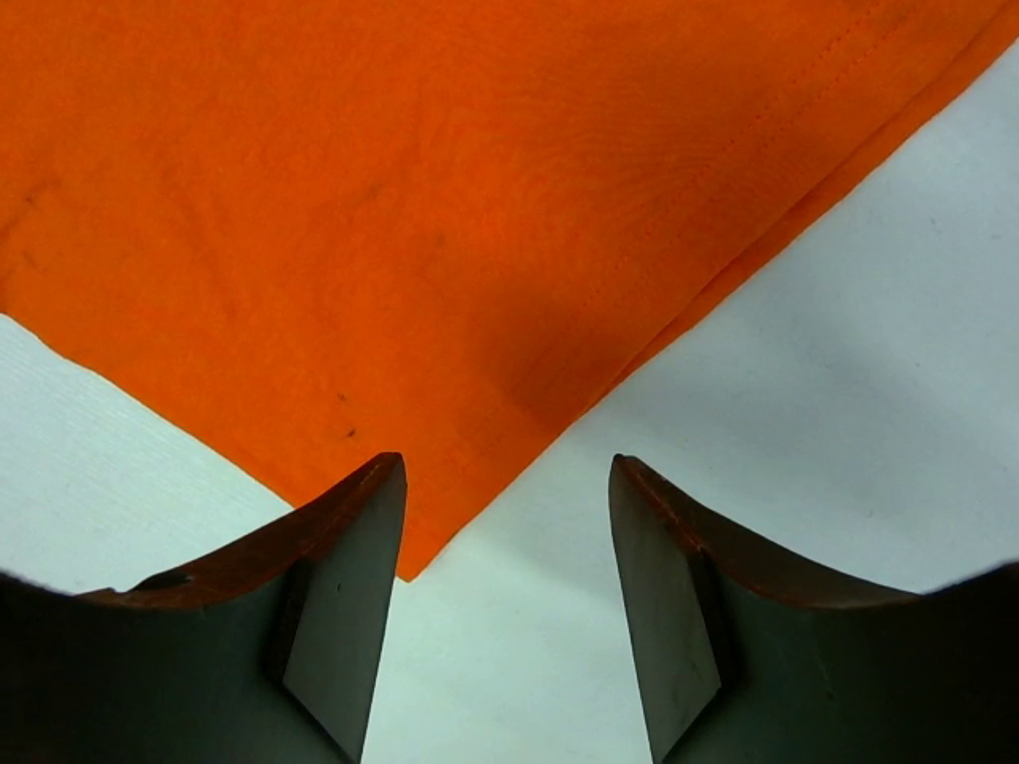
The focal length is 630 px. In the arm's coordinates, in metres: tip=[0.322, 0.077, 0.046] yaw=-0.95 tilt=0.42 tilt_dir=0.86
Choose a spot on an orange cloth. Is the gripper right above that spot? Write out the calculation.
Orange cloth: at (341, 231)
Where the gripper would land: (521, 387)
Offset right in the image ≈ -0.050 m
Offset up in the image ≈ 0.045 m
Image right, in the arm's axes = (cos(yaw), sin(yaw)) = (cos(-0.95), sin(-0.95)) = (0.582, -0.813)
Image up, in the arm's axes = (-sin(yaw), cos(yaw)) = (0.813, 0.582)
Move = offset right × image right + offset up × image up = -0.050 × (0.582, -0.813) + 0.045 × (0.813, 0.582) = (0.007, 0.067) m
Goal = tip + move = (0.322, 0.077) + (0.007, 0.067) = (0.329, 0.144) m
Distance to move = √(0.007² + 0.067²) = 0.067 m
Lined up (within 0.02 m)? 0.067 ≥ 0.02, so no
